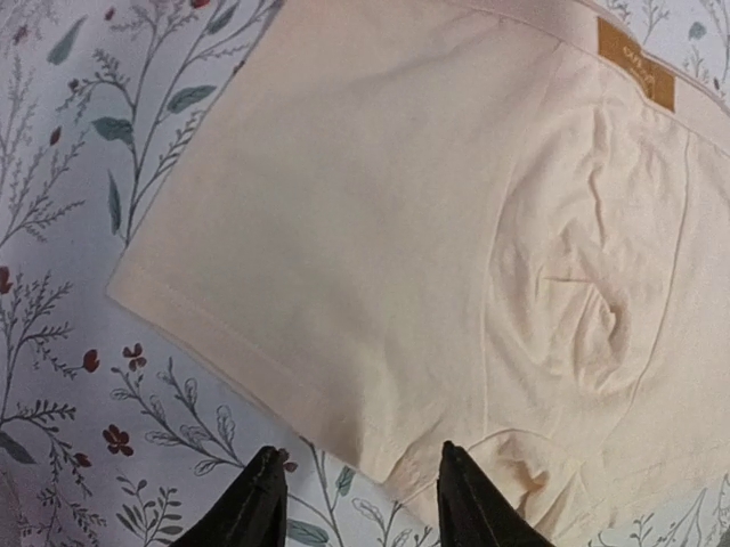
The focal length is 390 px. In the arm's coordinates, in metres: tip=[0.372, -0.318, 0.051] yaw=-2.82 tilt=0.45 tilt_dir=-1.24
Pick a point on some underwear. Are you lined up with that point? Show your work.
Underwear: at (439, 225)
Going straight down, the gripper lands at: (363, 403)
Error right in the picture ≈ 0.028 m
Error up in the picture ≈ 0.069 m
Picture right, in the arm's axes = (cos(yaw), sin(yaw)) = (cos(-2.82), sin(-2.82)) = (-0.949, -0.316)
Picture up, in the arm's axes = (-sin(yaw), cos(yaw)) = (0.316, -0.949)
Move = error right · picture right + error up · picture up = 0.028 · (-0.949, -0.316) + 0.069 · (0.316, -0.949) = (-0.005, -0.074) m
New position = tip + move = (0.372, -0.318) + (-0.005, -0.074) = (0.367, -0.392) m
Distance to move = √((-0.005)² + (-0.074)²) = 0.074 m
Lined up (within 0.02 m)? 0.074 ≥ 0.02, so no
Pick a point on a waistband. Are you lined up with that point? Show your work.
Waistband: at (566, 19)
Going straight down, the gripper lands at: (363, 403)
Error right in the picture ≈ 0.086 m
Error up in the picture ≈ 0.156 m
Picture right, in the arm's axes = (cos(yaw), sin(yaw)) = (cos(-2.82), sin(-2.82)) = (-0.949, -0.316)
Picture up, in the arm's axes = (-sin(yaw), cos(yaw)) = (0.316, -0.949)
Move = error right · picture right + error up · picture up = 0.086 · (-0.949, -0.316) + 0.156 · (0.316, -0.949) = (-0.032, -0.175) m
New position = tip + move = (0.372, -0.318) + (-0.032, -0.175) = (0.340, -0.493) m
Distance to move = √((-0.032)² + (-0.175)²) = 0.178 m
Lined up (within 0.02 m)? 0.178 ≥ 0.02, so no
